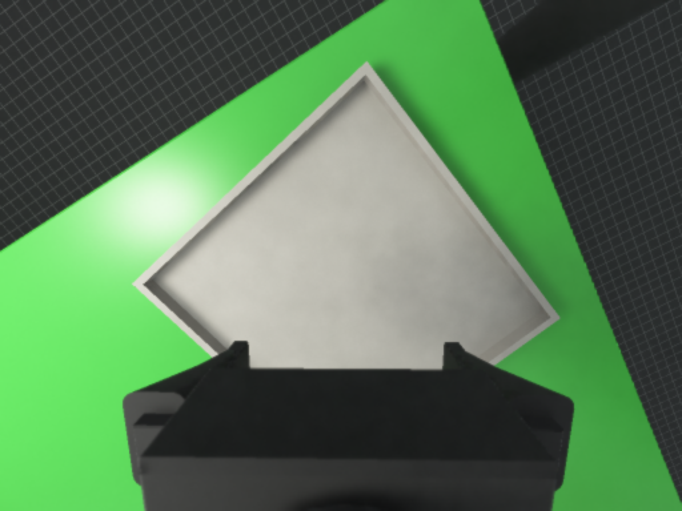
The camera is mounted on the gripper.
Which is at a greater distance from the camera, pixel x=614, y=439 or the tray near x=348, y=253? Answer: pixel x=614, y=439
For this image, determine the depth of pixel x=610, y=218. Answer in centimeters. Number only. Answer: 88.4
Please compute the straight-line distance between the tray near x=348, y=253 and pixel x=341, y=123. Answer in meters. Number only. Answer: 0.097
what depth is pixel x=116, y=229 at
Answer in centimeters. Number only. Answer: 24.0
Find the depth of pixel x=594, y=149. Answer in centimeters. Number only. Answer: 83.9
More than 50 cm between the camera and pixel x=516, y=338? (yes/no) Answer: No
